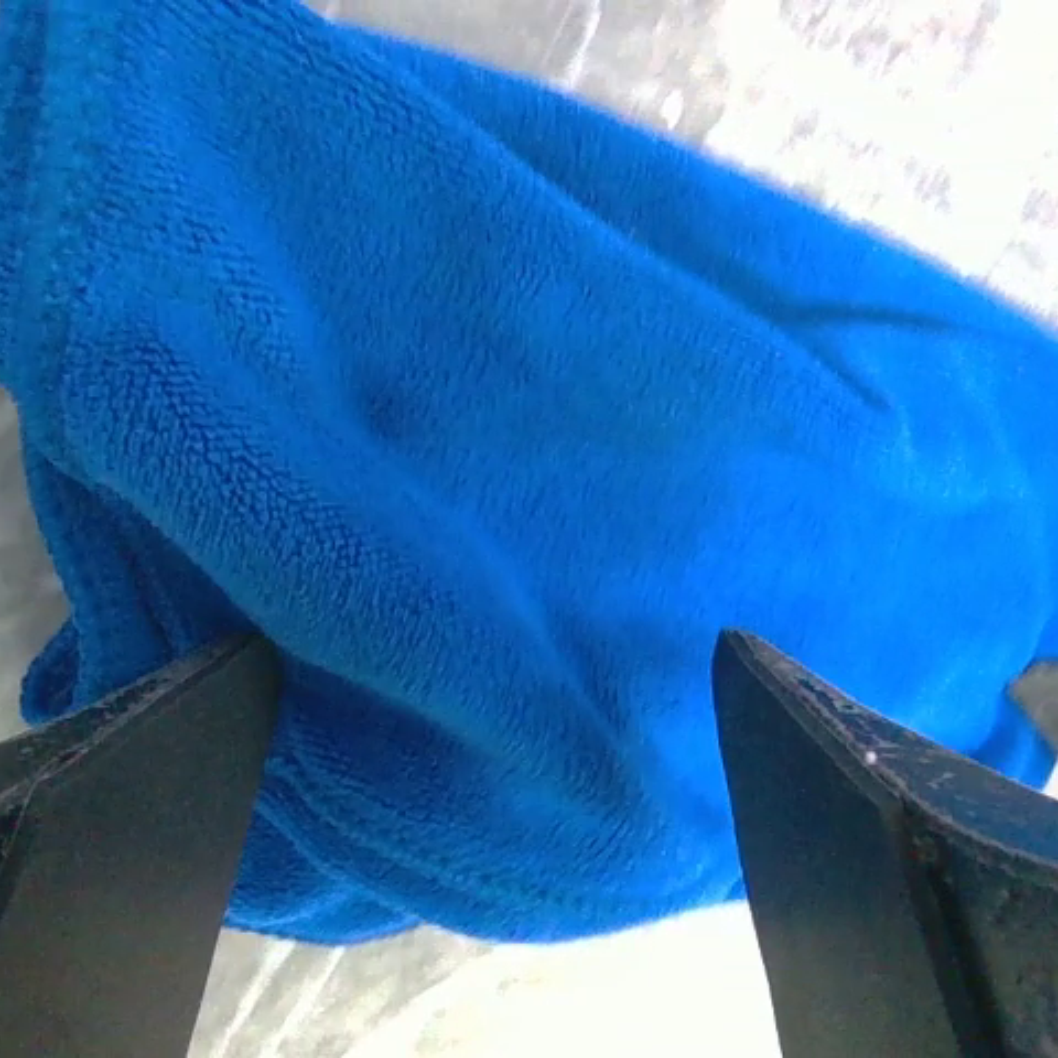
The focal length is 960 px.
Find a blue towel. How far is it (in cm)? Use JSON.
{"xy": [499, 406], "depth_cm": 15.2}
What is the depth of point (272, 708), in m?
0.149
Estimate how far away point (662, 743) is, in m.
0.180
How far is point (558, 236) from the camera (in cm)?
14.7
